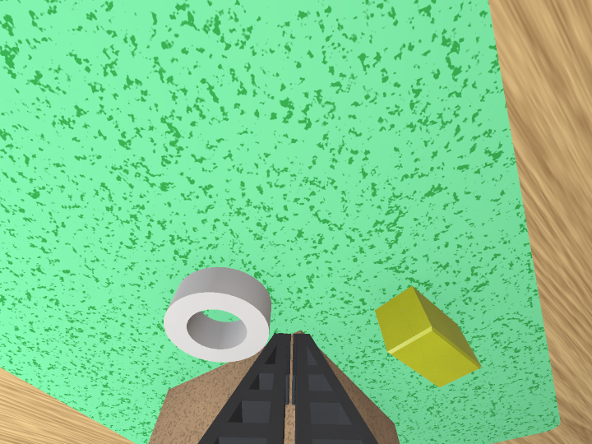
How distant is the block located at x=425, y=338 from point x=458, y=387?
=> 12 centimetres
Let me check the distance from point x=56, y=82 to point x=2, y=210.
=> 7 centimetres
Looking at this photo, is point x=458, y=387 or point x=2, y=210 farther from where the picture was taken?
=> point x=458, y=387
